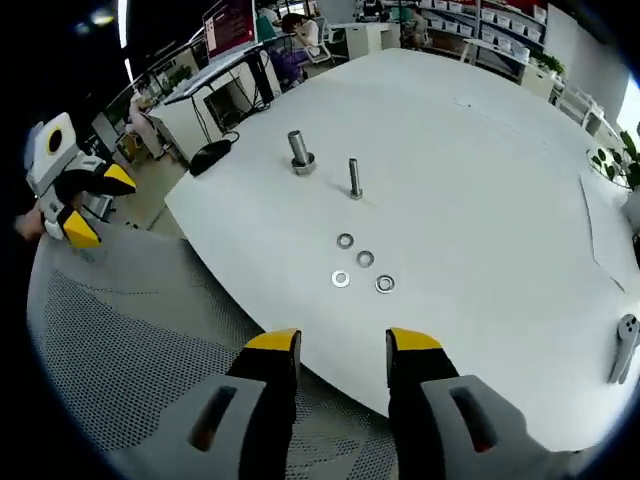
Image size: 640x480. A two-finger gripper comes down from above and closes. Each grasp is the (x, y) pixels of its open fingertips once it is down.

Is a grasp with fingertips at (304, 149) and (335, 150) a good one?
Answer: No

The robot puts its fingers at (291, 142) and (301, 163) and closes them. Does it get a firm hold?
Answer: Yes

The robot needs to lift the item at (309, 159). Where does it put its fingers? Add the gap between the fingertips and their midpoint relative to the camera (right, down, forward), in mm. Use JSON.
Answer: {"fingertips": [[289, 157], [309, 143]], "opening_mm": 36, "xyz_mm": [-47, -123, 281]}

